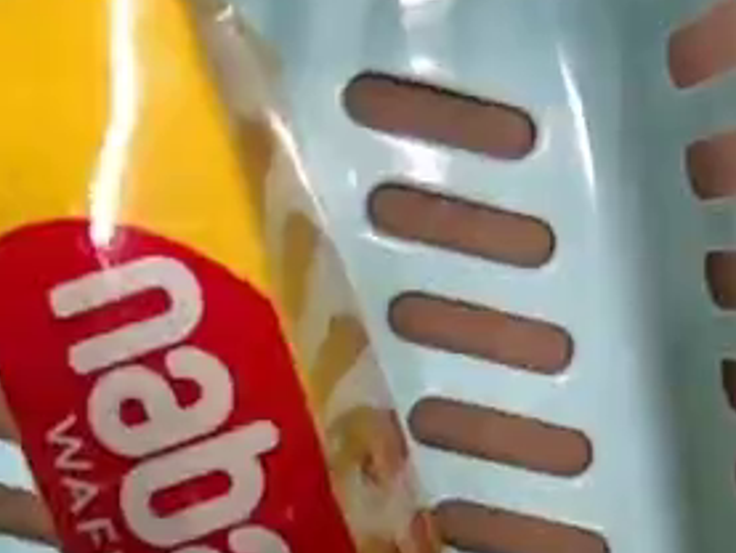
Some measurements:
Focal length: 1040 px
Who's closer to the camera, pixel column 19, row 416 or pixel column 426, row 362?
Pixel column 19, row 416
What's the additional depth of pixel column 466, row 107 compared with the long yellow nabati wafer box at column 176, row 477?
~0.095 metres
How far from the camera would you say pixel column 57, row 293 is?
~0.112 metres
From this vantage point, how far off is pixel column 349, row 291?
~0.195 metres
